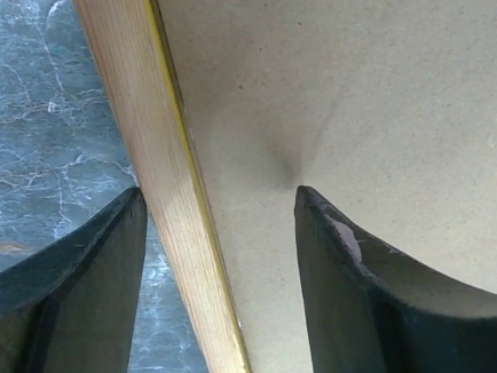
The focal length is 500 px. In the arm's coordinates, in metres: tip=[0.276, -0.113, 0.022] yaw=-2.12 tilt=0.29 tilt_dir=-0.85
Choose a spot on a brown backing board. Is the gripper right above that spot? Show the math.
Brown backing board: at (438, 53)
Going straight down, the gripper lands at: (215, 172)
Error right in the image ≈ 0.063 m
Error up in the image ≈ 0.041 m
Image right, in the arm's axes = (cos(yaw), sin(yaw)) = (cos(-2.12), sin(-2.12)) = (-0.522, -0.853)
Image up, in the arm's axes = (-sin(yaw), cos(yaw)) = (0.853, -0.522)
Move = error right × image right + error up × image up = 0.063 × (-0.522, -0.853) + 0.041 × (0.853, -0.522) = (0.002, -0.075) m
New position = tip + move = (0.276, -0.113) + (0.002, -0.075) = (0.278, -0.188) m
Distance to move = √(0.002² + (-0.075)²) = 0.075 m
Lined up (within 0.02 m)? 0.075 ≥ 0.02, so no
